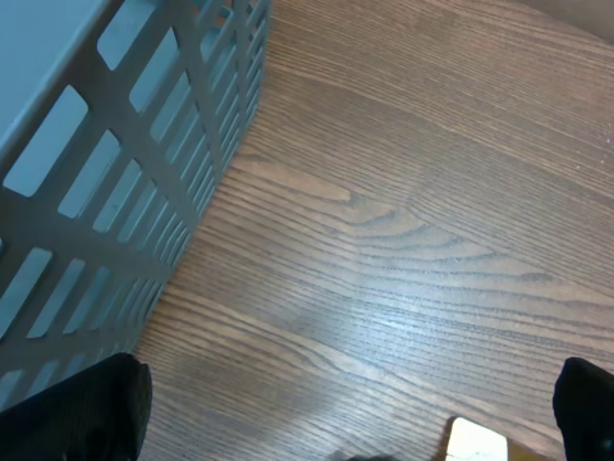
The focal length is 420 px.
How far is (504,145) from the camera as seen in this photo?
14.23 inches

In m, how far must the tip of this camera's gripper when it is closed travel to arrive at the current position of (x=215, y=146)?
0.191

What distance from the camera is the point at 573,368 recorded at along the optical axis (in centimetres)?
8.3

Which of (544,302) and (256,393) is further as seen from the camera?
(544,302)

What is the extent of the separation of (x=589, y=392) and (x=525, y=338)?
28.3 centimetres

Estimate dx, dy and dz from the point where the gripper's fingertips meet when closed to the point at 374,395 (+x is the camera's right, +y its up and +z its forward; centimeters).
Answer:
(4.4, -9.1, 21.6)

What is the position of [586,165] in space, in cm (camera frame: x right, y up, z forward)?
(25.9, 6.0, 36.2)

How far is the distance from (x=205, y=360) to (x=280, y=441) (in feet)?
0.262

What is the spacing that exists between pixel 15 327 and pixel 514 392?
1.078 feet

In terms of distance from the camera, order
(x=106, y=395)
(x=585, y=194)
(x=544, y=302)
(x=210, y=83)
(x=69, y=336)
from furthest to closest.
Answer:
(x=585, y=194) > (x=544, y=302) > (x=210, y=83) > (x=69, y=336) > (x=106, y=395)

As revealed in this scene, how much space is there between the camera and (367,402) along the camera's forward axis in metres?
0.310

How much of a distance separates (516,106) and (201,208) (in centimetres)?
29.5

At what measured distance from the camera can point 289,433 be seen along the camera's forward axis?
11.92 inches

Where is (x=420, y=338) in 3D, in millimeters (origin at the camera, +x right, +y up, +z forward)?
(90, -85, 322)

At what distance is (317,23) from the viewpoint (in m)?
0.377

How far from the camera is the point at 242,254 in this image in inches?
12.93

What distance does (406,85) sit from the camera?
0.369 meters

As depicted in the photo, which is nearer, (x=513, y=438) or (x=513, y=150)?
(x=513, y=438)

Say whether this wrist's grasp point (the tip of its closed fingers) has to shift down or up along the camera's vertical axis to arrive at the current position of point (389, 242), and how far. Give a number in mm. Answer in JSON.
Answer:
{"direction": "up", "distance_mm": 24}

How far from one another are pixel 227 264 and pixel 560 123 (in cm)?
32.8

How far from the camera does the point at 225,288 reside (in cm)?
32.2

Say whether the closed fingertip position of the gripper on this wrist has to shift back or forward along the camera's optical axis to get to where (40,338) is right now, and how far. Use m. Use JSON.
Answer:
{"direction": "forward", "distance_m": 0.056}

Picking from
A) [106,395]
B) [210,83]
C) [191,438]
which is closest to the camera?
[106,395]

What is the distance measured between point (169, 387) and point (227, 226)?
0.408 feet

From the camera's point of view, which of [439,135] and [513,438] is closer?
[513,438]

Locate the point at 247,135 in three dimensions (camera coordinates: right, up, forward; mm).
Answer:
(-49, 79, 350)

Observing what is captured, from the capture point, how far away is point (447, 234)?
13.42 inches
